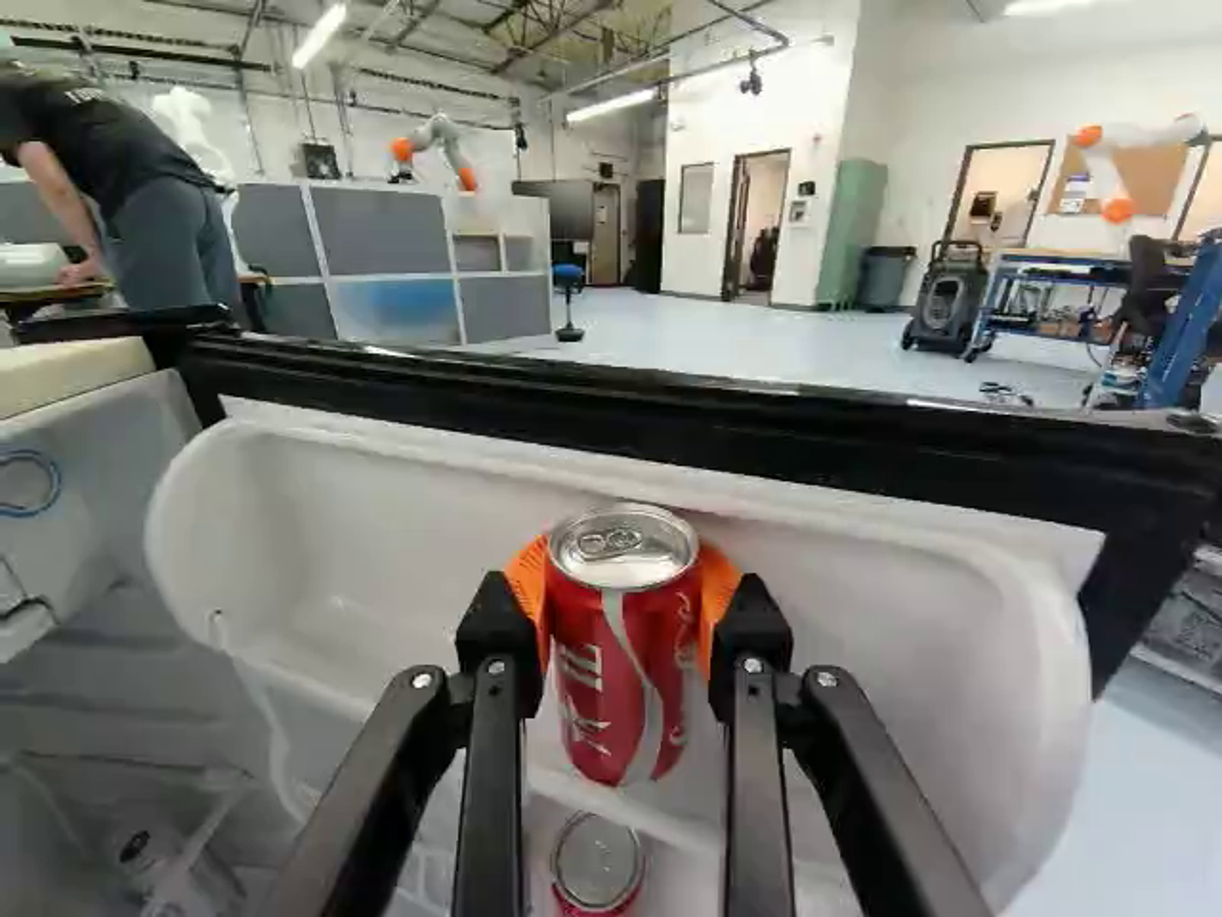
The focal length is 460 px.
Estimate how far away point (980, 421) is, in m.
0.146
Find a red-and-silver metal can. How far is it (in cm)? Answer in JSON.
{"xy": [623, 669], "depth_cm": 15.7}
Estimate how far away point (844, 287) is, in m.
6.764
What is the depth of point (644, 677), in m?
0.160
